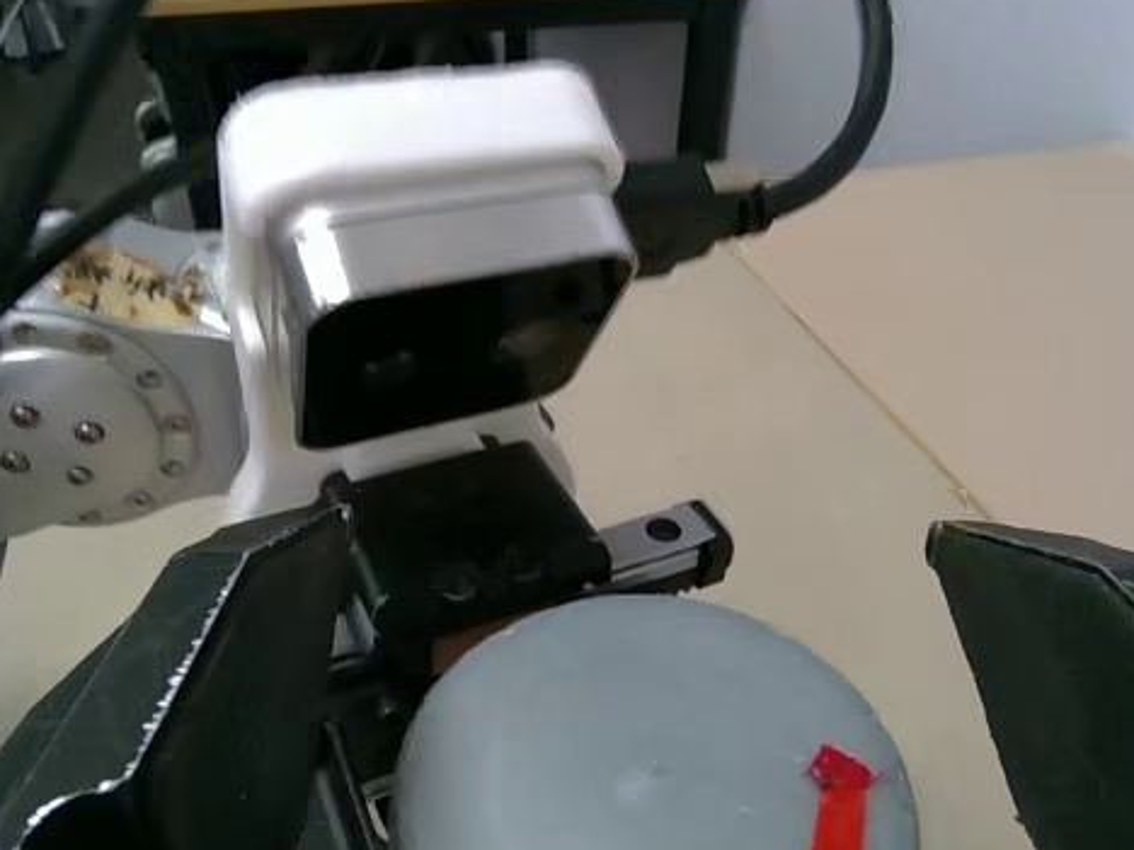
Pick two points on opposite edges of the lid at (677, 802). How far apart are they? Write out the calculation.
True size: about 5.2 cm
Edge pixels: (391, 802), (914, 802)
Size in pixels = 914 - 391 = 523 px
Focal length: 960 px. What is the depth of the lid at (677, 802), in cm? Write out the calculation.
Distance = focal length * true size / size in pixels = 960 * 5.2 / 523 = 9.5 cm
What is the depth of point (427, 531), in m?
0.145
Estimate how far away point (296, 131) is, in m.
0.109
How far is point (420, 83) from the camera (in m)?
0.118
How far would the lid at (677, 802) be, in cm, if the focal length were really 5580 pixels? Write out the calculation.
Distance = focal length * true size / size in pixels = 5580 * 5.2 / 523 = 55.5 cm
